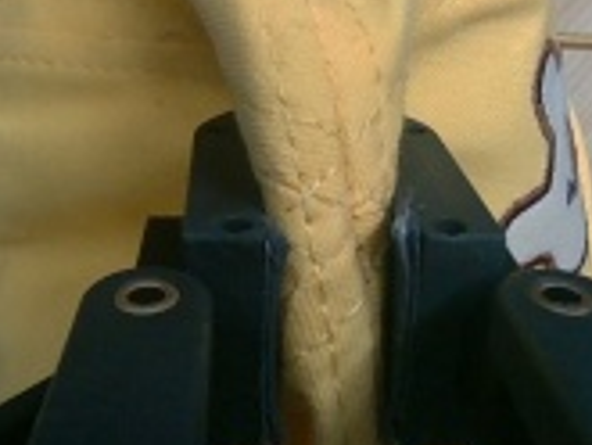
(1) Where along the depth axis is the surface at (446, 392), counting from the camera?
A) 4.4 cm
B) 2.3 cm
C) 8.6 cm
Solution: C) 8.6 cm
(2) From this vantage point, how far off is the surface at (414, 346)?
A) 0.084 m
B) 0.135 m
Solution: A) 0.084 m
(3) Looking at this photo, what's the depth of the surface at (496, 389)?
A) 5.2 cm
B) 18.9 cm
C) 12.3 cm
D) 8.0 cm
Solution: D) 8.0 cm
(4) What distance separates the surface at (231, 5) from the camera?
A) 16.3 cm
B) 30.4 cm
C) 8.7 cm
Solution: C) 8.7 cm
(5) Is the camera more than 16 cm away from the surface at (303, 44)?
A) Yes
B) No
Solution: B) No
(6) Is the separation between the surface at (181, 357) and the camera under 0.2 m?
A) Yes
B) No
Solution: A) Yes
